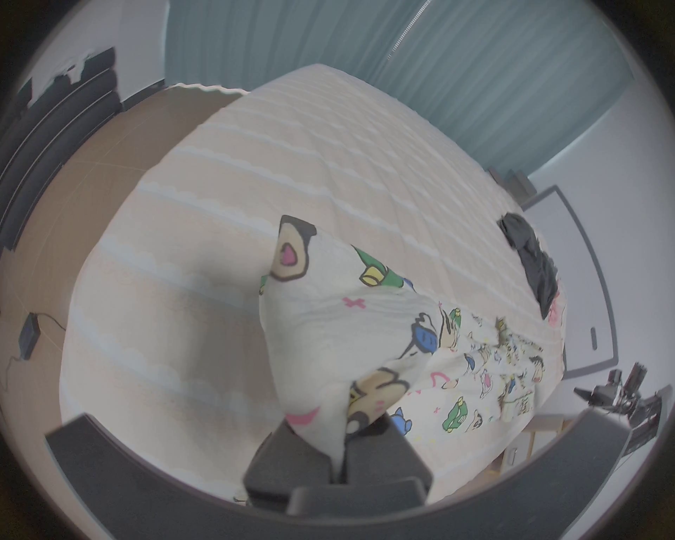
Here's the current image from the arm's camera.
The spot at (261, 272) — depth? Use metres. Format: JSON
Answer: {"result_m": 0.16}
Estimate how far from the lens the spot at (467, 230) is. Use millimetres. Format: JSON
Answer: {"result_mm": 370}
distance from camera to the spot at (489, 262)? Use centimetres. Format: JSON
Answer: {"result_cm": 37}
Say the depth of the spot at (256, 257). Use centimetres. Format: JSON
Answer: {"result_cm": 16}
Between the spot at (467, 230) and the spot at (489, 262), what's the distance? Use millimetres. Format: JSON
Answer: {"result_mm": 101}
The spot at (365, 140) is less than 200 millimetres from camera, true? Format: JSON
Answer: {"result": false}
